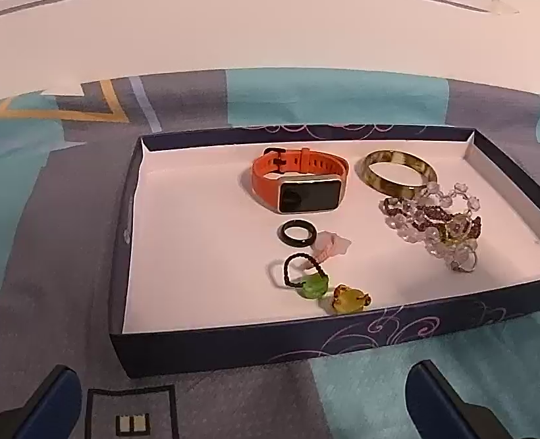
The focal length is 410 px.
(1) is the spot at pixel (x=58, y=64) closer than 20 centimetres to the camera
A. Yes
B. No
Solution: B
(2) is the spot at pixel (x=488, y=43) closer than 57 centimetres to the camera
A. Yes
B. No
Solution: A
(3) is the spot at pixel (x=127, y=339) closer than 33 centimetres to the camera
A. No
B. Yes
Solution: B
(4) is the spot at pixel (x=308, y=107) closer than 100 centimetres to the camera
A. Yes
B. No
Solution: A
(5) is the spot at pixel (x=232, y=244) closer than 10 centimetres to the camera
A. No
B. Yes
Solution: A
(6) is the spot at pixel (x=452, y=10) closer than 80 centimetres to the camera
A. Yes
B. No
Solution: A
